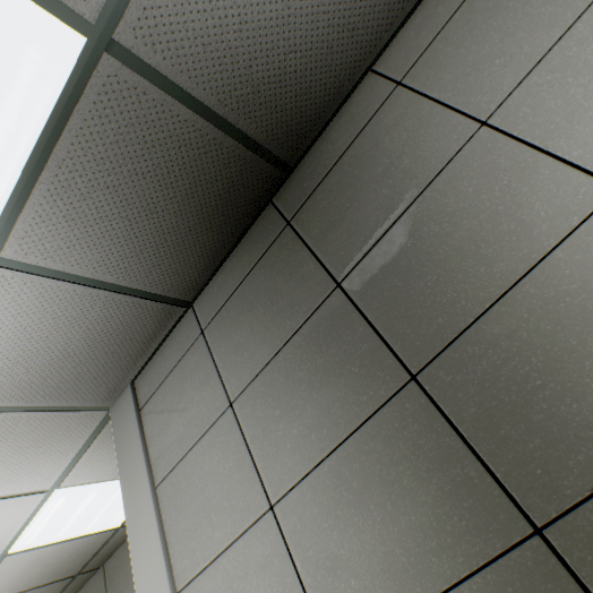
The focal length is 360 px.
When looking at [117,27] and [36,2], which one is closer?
[36,2]

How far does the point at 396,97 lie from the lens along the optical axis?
1554 millimetres

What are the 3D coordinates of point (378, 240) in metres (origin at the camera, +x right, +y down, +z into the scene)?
(0.33, -0.23, 1.47)

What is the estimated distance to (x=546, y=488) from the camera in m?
0.99

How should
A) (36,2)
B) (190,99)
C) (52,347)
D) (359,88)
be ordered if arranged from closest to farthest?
(36,2) → (190,99) → (359,88) → (52,347)

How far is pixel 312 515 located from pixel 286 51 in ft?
6.05

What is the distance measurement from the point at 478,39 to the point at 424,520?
1.74 m

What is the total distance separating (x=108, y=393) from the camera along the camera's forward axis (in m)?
2.42

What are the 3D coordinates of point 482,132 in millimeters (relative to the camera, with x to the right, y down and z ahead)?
(675, -597, 1272)

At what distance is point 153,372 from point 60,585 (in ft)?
12.4

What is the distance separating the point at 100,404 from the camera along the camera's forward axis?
2466 millimetres

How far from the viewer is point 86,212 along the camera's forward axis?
1.54m

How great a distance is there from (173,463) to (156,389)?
47 cm

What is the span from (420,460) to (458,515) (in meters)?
0.17

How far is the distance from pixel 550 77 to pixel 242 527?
207cm

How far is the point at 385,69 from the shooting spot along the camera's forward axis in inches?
64.2

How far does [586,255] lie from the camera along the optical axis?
1014mm

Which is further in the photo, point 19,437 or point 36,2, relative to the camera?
point 19,437

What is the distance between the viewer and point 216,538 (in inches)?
67.1

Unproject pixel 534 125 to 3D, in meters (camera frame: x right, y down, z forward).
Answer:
(0.79, -0.57, 1.16)

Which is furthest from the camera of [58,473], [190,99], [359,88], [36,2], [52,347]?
[58,473]

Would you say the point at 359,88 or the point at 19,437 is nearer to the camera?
the point at 359,88

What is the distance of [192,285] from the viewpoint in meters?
2.12
